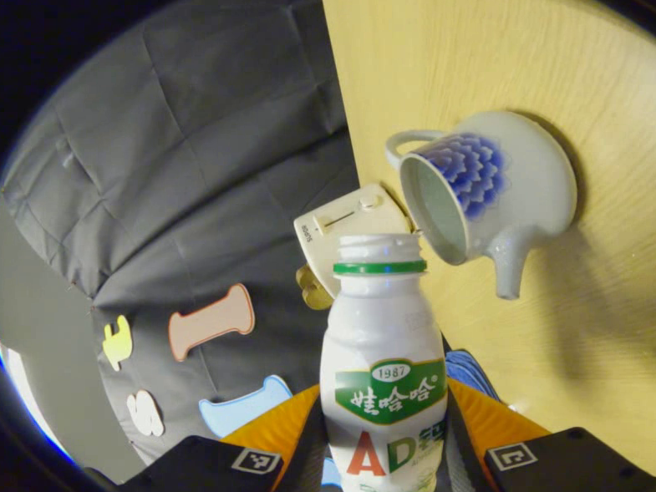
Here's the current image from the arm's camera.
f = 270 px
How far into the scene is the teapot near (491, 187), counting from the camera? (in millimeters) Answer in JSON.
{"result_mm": 99}
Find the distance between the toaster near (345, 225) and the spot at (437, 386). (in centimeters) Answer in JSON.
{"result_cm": 31.9}
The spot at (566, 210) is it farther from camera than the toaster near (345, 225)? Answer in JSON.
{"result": false}
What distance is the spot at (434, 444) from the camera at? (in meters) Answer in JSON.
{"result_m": 0.084}
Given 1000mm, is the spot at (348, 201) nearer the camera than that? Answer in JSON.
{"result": true}
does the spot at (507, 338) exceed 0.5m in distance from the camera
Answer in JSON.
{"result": false}
